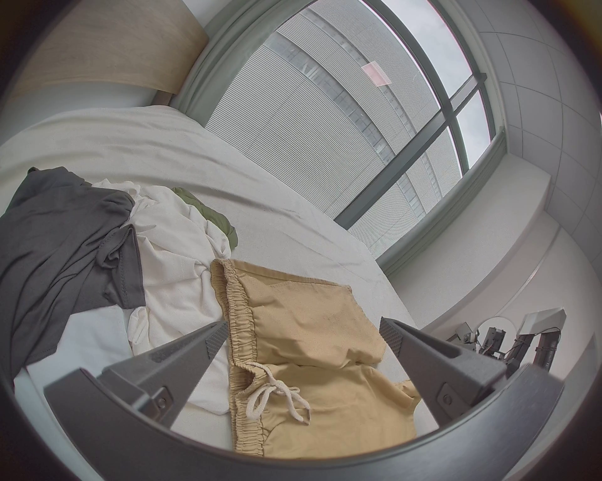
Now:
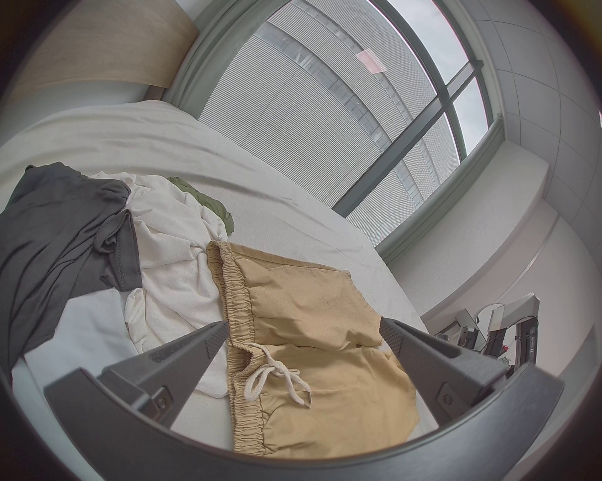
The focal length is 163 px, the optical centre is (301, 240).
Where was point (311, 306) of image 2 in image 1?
[312, 323]
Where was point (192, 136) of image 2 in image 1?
[199, 144]
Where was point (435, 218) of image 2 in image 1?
[437, 231]
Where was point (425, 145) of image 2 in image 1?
[427, 158]
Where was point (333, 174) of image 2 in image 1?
[336, 186]
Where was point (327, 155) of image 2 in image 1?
[331, 167]
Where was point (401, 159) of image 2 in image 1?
[404, 172]
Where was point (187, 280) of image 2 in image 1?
[191, 299]
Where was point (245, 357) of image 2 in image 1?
[247, 376]
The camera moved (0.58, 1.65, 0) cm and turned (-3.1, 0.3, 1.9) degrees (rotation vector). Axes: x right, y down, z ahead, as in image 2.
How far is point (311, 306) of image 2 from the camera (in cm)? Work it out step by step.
Match in image 1: (312, 323)
Lens distortion: too large to triangulate
Depth ≈ 29.6 cm
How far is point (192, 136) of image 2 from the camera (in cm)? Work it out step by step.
Match in image 1: (199, 144)
Lens distortion: too large to triangulate
Depth ≈ 50.0 cm
